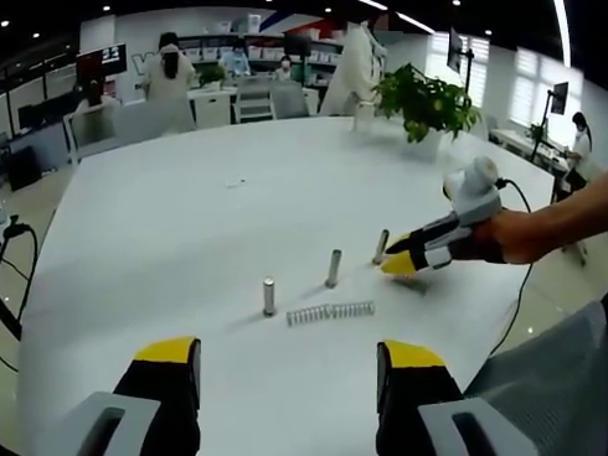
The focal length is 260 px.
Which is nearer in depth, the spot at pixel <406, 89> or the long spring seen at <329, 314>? The long spring seen at <329, 314>
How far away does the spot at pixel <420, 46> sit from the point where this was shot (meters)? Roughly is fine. Around 4.71 meters
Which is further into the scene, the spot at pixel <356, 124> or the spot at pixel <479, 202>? The spot at pixel <356, 124>
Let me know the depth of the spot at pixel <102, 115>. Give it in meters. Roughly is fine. Around 1.46 meters
